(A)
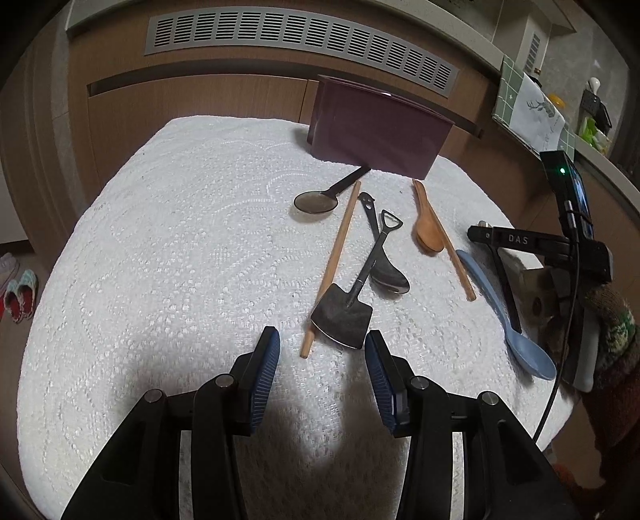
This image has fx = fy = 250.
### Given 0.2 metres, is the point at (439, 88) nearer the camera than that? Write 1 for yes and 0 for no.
0

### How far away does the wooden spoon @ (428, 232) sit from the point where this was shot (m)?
0.214

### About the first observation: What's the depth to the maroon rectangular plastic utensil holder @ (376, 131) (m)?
0.264

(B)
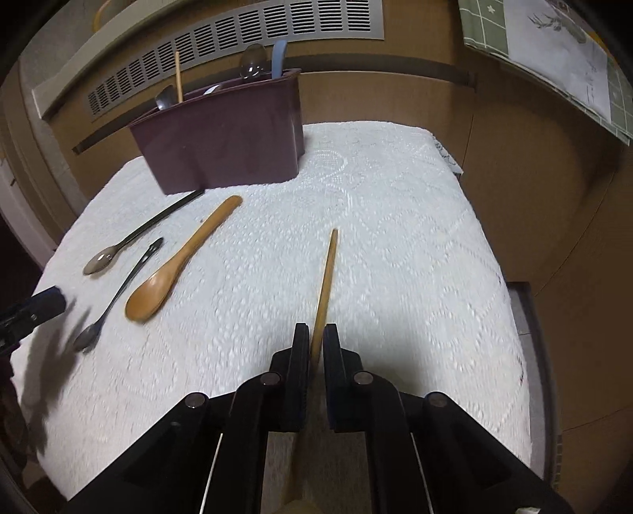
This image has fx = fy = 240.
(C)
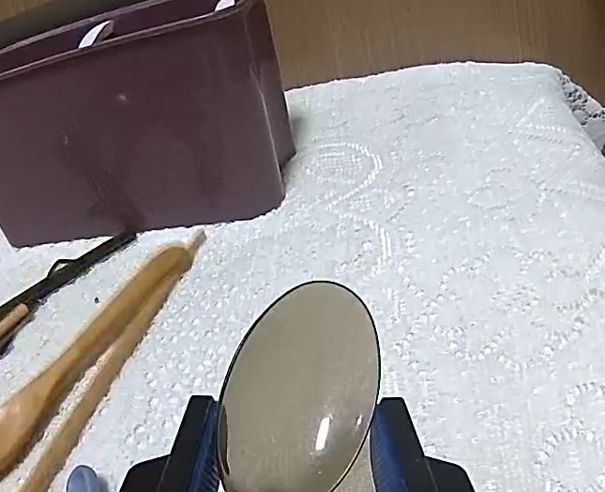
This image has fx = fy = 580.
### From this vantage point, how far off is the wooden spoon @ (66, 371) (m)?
0.211

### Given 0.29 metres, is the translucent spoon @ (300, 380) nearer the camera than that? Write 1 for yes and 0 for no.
1

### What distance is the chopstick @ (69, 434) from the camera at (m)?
0.192

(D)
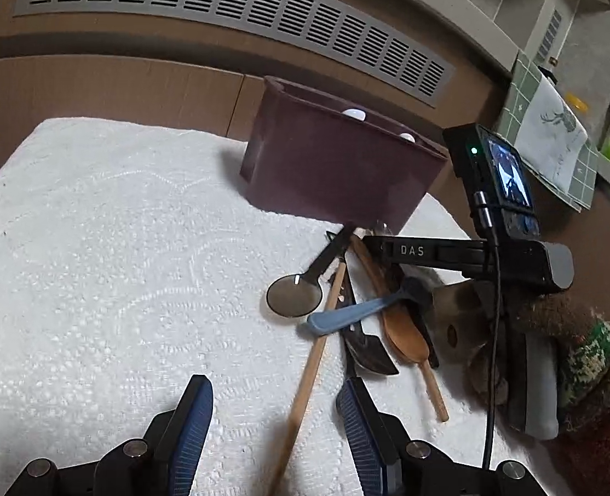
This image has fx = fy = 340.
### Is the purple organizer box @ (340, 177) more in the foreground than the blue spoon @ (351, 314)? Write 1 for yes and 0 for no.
0

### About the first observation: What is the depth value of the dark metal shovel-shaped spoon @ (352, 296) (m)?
0.153

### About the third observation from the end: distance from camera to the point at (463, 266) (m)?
0.146

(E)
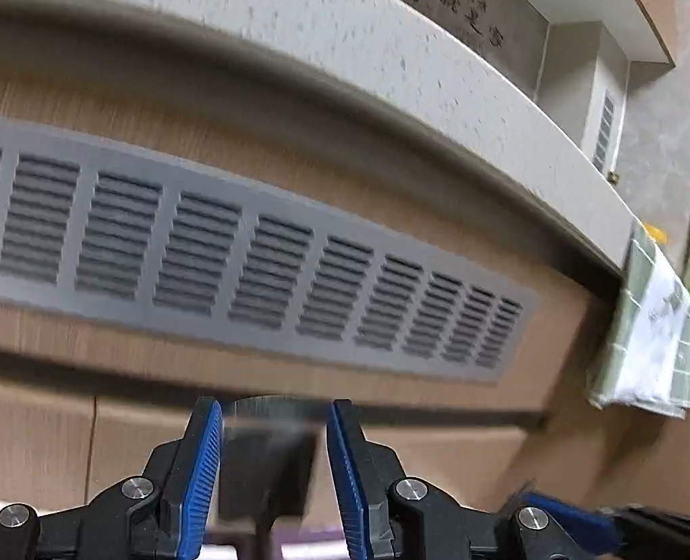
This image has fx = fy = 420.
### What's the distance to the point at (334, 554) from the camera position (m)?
0.138

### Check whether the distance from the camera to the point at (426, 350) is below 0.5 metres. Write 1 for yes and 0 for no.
1

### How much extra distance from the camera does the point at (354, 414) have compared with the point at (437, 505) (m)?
0.036

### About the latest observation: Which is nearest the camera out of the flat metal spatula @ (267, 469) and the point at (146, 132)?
flat metal spatula @ (267, 469)

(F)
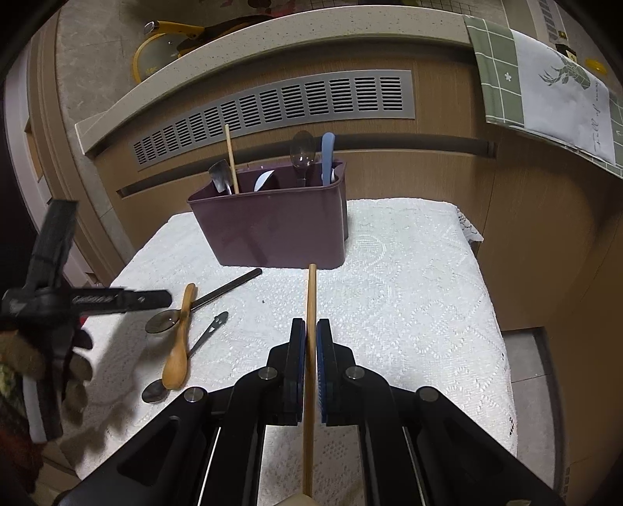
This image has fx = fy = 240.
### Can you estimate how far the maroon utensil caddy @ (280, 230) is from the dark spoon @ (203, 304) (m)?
0.130

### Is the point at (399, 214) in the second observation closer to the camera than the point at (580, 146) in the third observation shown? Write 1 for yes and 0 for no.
1

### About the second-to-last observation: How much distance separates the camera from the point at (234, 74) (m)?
0.161

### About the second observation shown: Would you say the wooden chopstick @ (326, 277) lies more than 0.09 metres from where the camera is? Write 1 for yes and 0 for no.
1

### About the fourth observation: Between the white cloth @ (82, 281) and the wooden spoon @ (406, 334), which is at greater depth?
wooden spoon

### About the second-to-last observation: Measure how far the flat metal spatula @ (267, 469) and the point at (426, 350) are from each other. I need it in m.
0.169

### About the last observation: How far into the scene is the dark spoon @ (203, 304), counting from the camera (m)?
0.266

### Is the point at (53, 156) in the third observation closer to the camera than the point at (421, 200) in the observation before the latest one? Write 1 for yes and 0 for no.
0

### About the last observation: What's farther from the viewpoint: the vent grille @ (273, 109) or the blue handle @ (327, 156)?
vent grille

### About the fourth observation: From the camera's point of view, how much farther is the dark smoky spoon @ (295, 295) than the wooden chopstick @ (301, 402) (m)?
0.053

